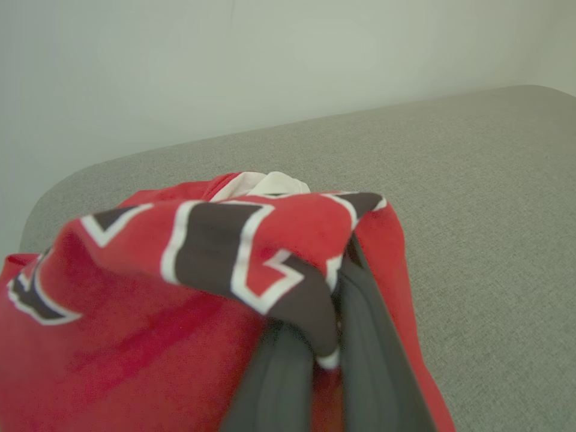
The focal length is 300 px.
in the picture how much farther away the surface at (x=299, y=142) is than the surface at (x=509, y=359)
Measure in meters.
0.170 m
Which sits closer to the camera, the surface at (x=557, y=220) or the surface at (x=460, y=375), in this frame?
the surface at (x=460, y=375)
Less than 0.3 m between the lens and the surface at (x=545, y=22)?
no
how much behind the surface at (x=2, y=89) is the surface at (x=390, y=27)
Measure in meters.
0.094 m
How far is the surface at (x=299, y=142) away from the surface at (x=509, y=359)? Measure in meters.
0.289 m
